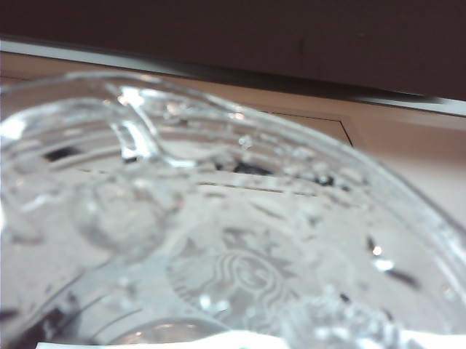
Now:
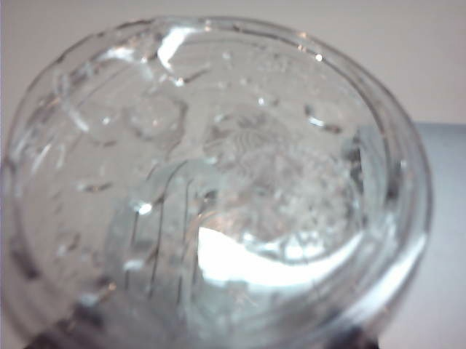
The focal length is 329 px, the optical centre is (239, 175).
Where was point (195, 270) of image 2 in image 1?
out of view
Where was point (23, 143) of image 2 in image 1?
out of view
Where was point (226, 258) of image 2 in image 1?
out of view
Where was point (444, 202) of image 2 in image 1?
out of view
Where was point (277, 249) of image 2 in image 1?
out of view
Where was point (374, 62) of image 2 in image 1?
out of view
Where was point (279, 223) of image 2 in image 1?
out of view
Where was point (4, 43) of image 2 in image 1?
out of view
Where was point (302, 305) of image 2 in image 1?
out of view
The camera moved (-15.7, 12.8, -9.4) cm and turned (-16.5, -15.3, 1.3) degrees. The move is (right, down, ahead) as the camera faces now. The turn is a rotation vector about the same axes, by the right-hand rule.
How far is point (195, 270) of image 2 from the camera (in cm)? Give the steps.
Match in image 1: out of view, so can't triangulate
Depth by eye ≈ 16.4 cm
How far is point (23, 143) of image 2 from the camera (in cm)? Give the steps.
Match in image 1: out of view, so can't triangulate
Depth by eye ≈ 21.7 cm
